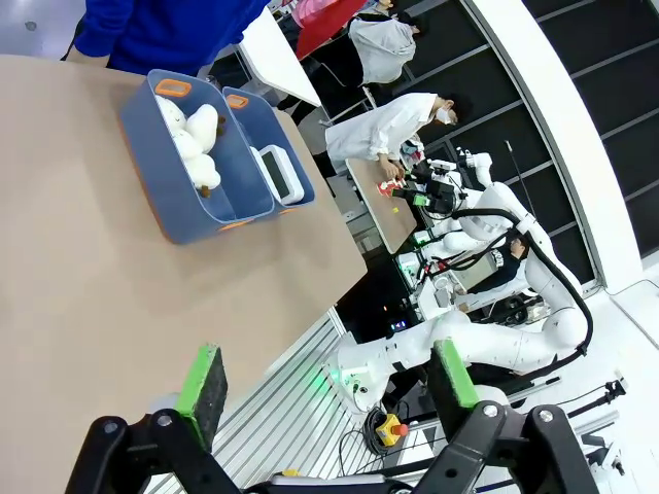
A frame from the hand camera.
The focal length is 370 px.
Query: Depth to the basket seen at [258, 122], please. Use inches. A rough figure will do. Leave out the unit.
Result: 33
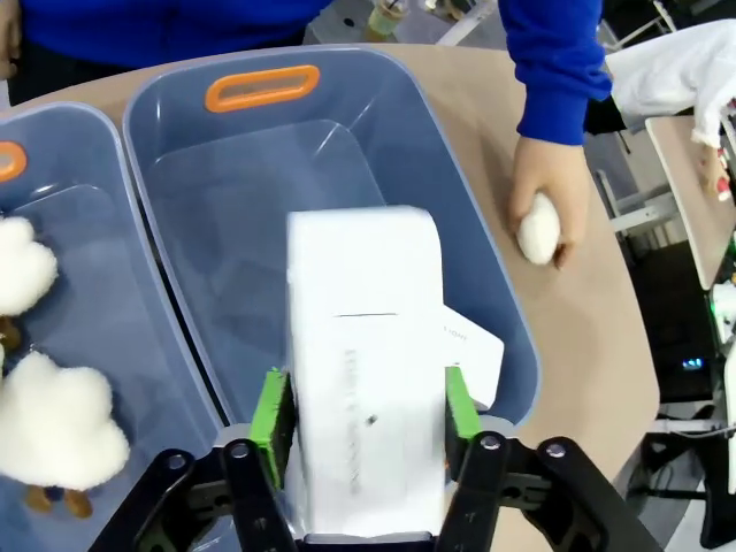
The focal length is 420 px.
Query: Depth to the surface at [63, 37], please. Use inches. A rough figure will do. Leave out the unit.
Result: 10
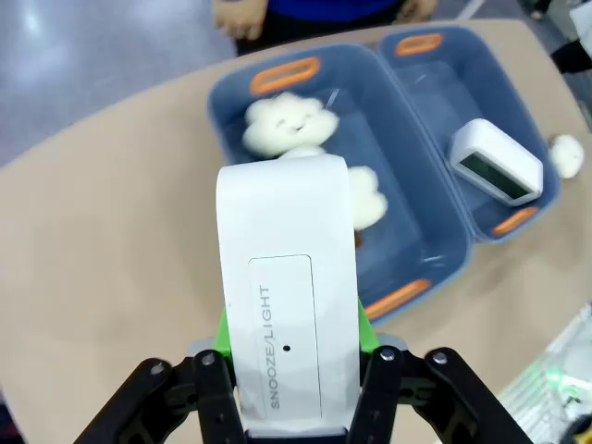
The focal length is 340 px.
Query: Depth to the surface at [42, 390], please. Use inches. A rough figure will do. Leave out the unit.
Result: 12
